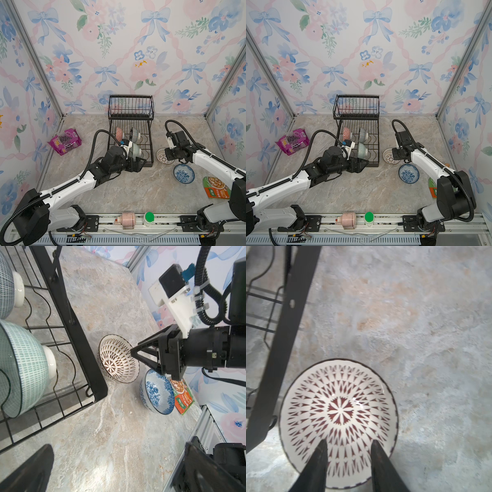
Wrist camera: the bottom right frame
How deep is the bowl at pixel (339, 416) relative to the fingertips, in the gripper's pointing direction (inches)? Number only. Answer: 2.9
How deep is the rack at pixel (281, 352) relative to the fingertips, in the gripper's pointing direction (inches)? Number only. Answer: 3.3
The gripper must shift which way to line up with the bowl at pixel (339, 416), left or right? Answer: left
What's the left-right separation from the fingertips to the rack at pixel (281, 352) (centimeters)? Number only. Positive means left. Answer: +7.9
